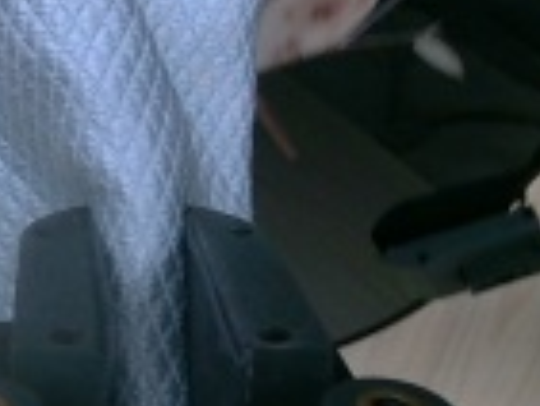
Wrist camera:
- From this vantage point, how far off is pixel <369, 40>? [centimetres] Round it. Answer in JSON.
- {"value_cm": 16}
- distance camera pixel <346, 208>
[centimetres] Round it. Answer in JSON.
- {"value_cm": 22}
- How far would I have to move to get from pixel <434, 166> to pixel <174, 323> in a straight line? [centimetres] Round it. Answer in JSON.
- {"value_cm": 13}
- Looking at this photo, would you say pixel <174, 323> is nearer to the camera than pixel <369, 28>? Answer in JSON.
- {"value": true}
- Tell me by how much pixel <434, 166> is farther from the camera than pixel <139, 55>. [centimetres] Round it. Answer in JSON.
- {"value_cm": 12}
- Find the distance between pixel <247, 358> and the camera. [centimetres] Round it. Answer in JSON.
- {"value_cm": 7}
